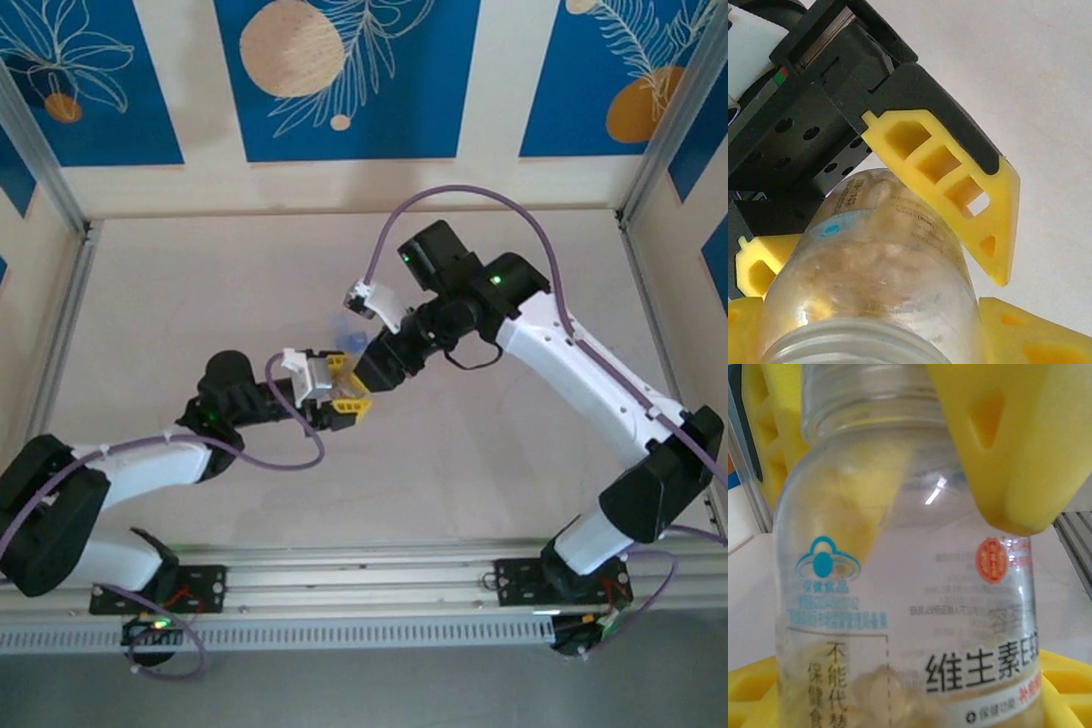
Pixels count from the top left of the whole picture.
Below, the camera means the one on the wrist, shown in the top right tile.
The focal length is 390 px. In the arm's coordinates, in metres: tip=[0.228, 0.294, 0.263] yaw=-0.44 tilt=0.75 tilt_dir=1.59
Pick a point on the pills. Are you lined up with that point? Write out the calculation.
Pills: pixel (874, 259)
Where the gripper would land, going straight down: (867, 319)
Gap right in the image: about 0.008 m
Gap up in the image: about 0.014 m
Image right, in the arm's axes = (cos(yaw), sin(yaw)) = (cos(-0.44), sin(-0.44)) = (0.905, -0.426)
Image up, in the arm's axes = (-sin(yaw), cos(yaw)) = (0.426, 0.905)
Move = gap right * image right + gap up * image up = 0.008 * (0.905, -0.426) + 0.014 * (0.426, 0.905) = (0.013, 0.009) m
New position = tip + move = (0.228, 0.294) + (0.013, 0.009) = (0.241, 0.303) m
Length of the move = sqrt(0.013^2 + 0.009^2) = 0.016 m
Lined up (within 0.02 m)? 0.016 < 0.02, so yes
